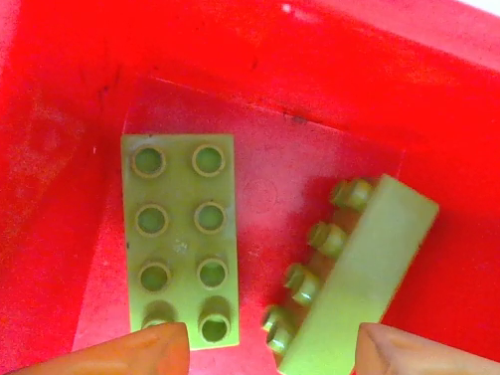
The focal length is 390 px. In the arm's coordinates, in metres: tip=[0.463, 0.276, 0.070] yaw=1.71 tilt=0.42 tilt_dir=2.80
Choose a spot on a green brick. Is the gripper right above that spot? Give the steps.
Green brick: at (179, 215)
Spot straight below the gripper: (248, 283)
Gap right in the image ~ -0.023 m
Gap up in the image ~ 0.029 m
Image right, in the arm's axes = (cos(yaw), sin(yaw)) = (cos(1.71), sin(1.71)) = (-0.139, 0.990)
Image up, in the arm's axes = (-sin(yaw), cos(yaw)) = (-0.990, -0.139)
Move = gap right * image right + gap up * image up = -0.023 * (-0.139, 0.990) + 0.029 * (-0.990, -0.139) = (-0.026, -0.027) m
New position = tip + move = (0.463, 0.276) + (-0.026, -0.027) = (0.437, 0.249) m
Distance to move = sqrt((-0.026)**2 + (-0.027)**2) = 0.037 m
Lined up (within 0.02 m)? 0.037 >= 0.02, so no
